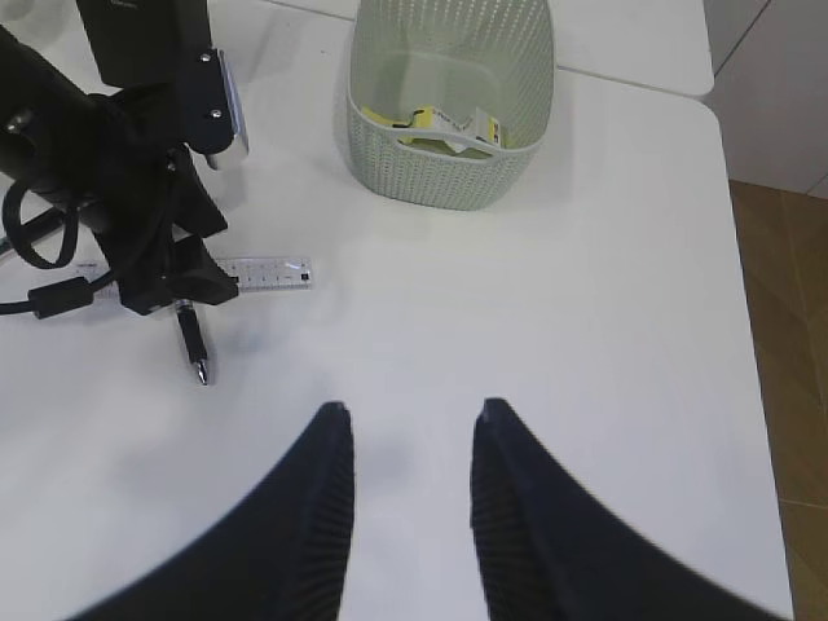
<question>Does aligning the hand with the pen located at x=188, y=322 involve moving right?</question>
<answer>No</answer>
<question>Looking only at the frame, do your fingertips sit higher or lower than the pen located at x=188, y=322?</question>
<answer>Lower.</answer>
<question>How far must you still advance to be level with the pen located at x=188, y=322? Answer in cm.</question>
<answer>28.3 centimeters forward.</answer>
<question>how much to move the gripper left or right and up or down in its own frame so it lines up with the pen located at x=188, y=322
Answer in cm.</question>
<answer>14.3 centimeters left / 12.5 centimeters down.</answer>
